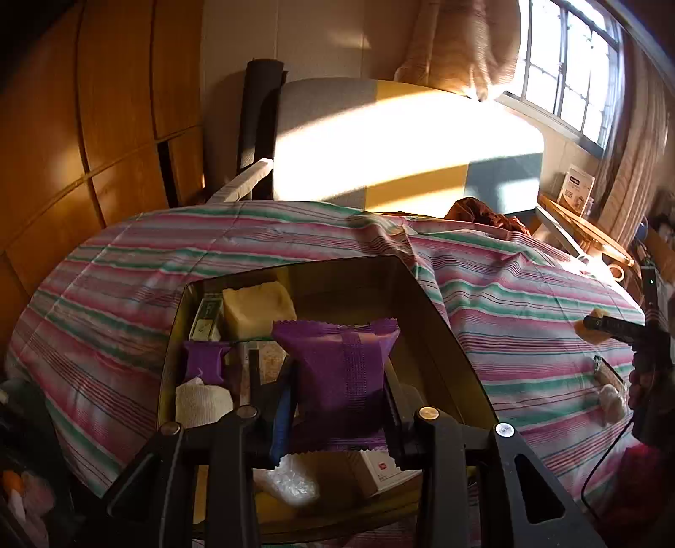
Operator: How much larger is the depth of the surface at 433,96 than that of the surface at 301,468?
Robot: 21.9 in farther.
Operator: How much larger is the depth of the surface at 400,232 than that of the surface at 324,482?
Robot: 10.7 in farther.
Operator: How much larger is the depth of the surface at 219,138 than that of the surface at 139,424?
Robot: 35.1 in farther.
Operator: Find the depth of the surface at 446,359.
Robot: That's 9.8 in.
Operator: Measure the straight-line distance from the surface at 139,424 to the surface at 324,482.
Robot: That's roughly 7.9 in.
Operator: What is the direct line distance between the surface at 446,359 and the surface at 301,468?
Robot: They're about 7.0 in apart.
